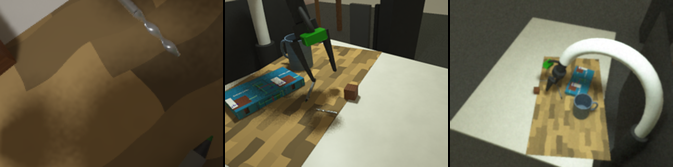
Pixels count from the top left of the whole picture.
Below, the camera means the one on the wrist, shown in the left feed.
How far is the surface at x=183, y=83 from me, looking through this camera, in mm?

173

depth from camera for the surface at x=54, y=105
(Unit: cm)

17.2

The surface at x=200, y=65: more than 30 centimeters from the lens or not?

no

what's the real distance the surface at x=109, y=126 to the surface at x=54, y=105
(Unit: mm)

32

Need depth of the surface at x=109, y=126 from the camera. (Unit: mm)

171

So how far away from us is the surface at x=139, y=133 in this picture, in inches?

6.7

